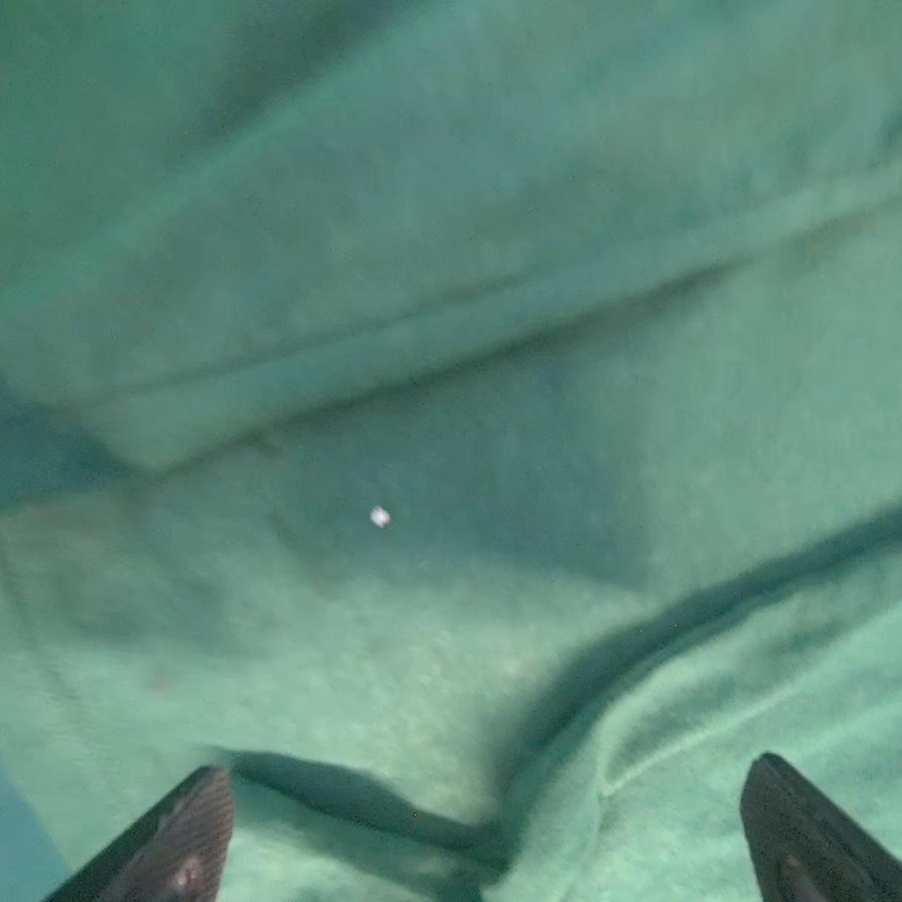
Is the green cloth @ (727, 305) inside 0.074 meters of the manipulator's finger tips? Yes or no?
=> No
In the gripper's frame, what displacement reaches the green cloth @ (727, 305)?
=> Right: 0.057 meters, up: 0.068 meters, forward: 0.053 meters
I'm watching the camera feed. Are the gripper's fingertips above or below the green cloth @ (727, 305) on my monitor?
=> Below
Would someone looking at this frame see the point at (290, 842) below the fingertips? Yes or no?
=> Yes
